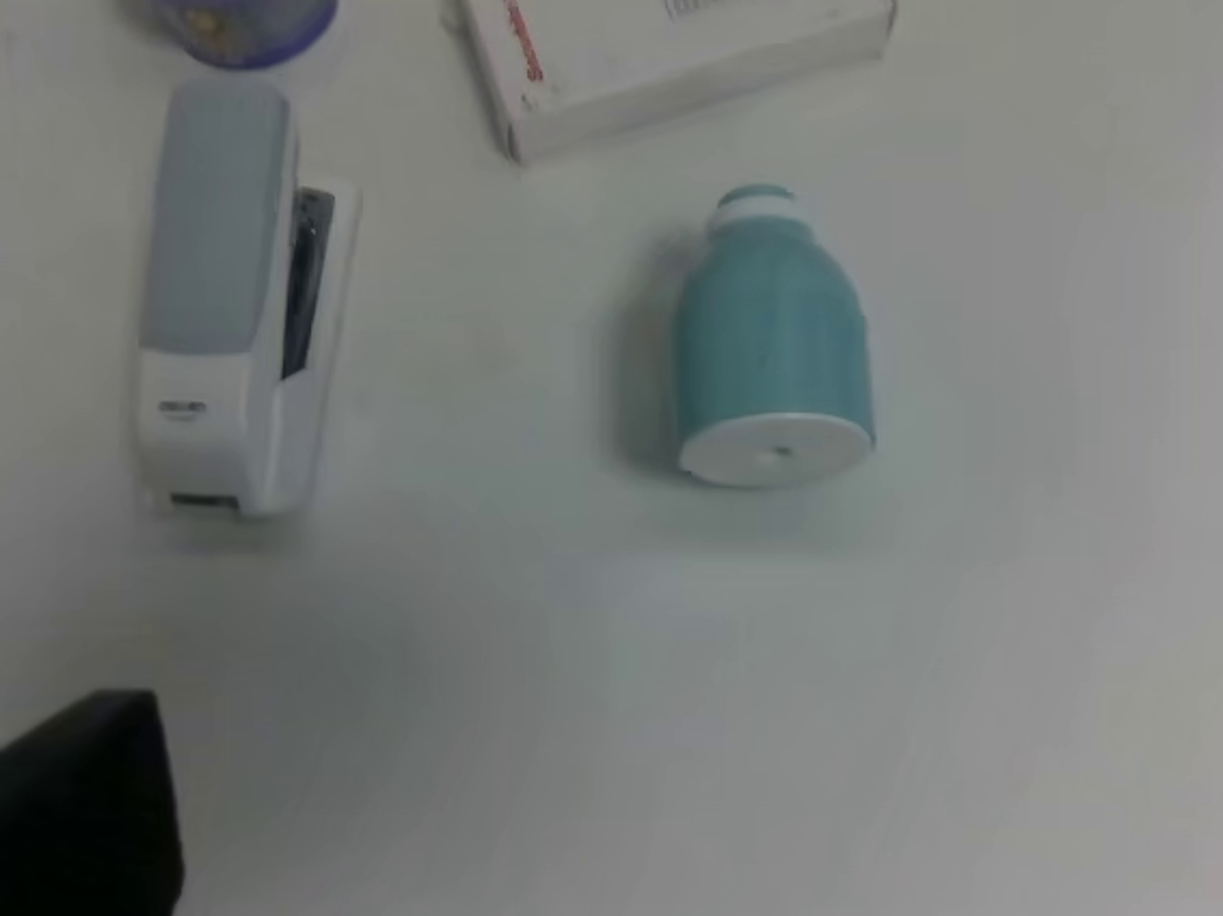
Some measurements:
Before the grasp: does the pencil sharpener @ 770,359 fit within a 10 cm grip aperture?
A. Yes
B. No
A
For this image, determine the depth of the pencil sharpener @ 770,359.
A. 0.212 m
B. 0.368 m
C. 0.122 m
B
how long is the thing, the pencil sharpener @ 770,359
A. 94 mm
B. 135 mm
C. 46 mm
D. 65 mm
A
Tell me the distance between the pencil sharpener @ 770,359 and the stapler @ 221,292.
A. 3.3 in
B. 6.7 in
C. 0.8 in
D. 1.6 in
B
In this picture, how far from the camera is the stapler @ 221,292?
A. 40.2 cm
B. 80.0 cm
A
